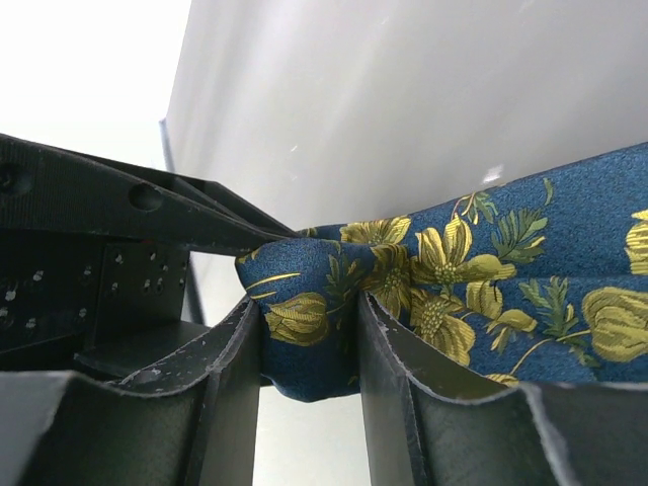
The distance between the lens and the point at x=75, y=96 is 68 cm.
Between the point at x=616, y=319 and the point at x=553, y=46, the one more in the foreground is the point at x=616, y=319.
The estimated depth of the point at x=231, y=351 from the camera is 9 cm.
